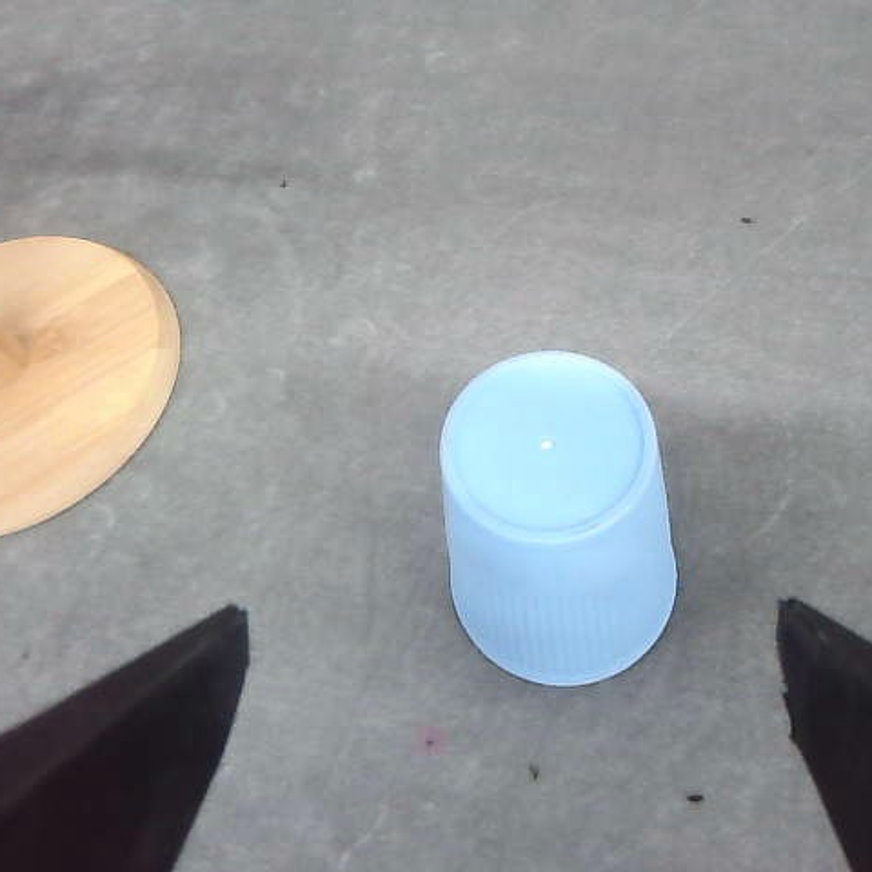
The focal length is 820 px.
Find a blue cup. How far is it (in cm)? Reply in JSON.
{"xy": [553, 471], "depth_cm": 20.9}
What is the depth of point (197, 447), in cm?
34.6
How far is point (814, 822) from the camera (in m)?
0.26
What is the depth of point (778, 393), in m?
0.33
